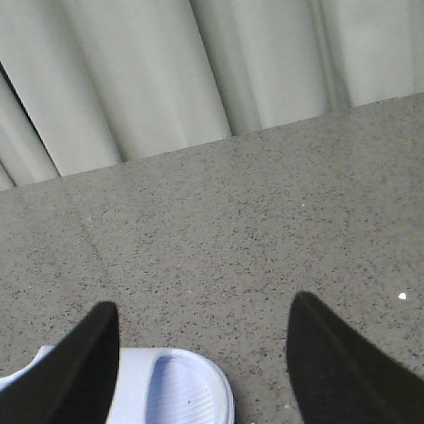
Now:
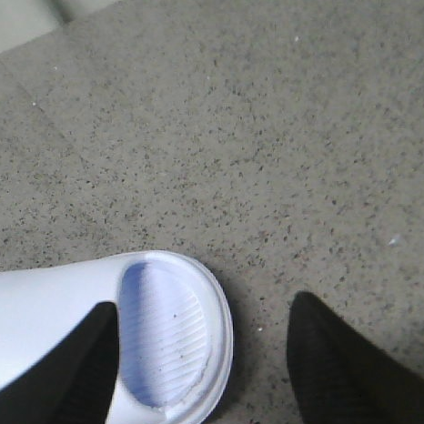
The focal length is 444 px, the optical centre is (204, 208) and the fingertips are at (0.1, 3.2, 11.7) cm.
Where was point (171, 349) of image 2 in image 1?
out of view
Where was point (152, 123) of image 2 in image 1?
[185, 250]
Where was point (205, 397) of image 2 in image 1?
out of view
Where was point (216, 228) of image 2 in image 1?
[226, 340]
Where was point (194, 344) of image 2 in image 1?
[202, 423]
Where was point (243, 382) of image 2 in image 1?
out of view
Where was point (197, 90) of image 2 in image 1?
[224, 231]
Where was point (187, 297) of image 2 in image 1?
[201, 387]
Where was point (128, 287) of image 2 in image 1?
[155, 375]
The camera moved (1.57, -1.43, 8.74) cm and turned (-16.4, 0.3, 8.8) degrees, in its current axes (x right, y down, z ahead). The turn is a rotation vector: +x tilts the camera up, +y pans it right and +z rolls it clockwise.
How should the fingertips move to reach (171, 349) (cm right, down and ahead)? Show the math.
Match in image 1: out of view, so can't triangulate
Estimated depth ≈ 21.1 cm
Right of the camera = (x - centre x) · depth / focal length = (171 - 204) · 21.1 / 444 = -1.6 cm
Down from the camera = (y - centre y) · depth / focal length = (349 - 208) · 21.1 / 444 = 6.7 cm
From the fingertips = (right, down, depth) - fingertips = (-1.6, 6.7, 21.1) - (0.1, 3.2, 11.7) = (-1.7, 3.5, 9.4) cm
Between the fingers? no
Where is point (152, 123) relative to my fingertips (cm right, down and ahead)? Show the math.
Match in image 1: (185, 250)
Lens distortion: small
Without the rotation = (185, 250) rotated by (16.4, -0.3, -8.8) degrees = (179, 125)
Shift in x = 179 - 152 = 27 px
Pixels from centre = 179 - 204 = -25 px
Depth = (focal length · move right - pixels from centre · move ahead) / shift = (444 · 1.57 - (-25) · 8.74) / 27 = (697.08 - (-218.5)) / 27 = 915.58 / 27 = 33.9 cm
Right of the camera = (x - centre x) · depth / focal length = (152 - 204) · 33.9 / 444 = -4.0 cm
Down from the camera = (y - centre y) · depth / focal length = (123 - 208) · 33.9 / 444 = -6.5 cm
From the fingertips = (right, down, depth) - fingertips = (-4.0, -6.5, 33.9) - (0.1, 3.2, 11.7) = (-4.1, -9.7, 22.2) cm
Between the fingers? no
